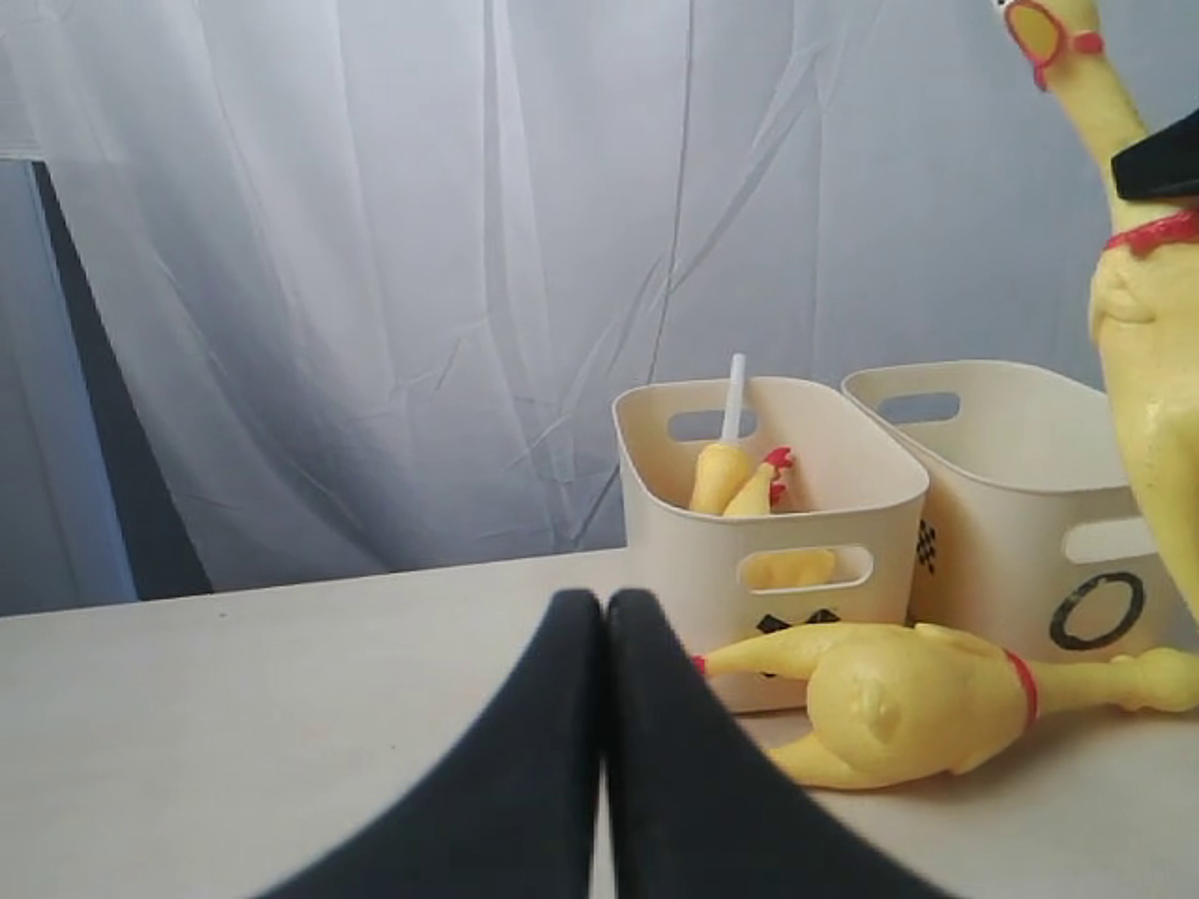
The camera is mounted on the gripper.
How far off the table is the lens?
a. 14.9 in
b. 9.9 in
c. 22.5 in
a
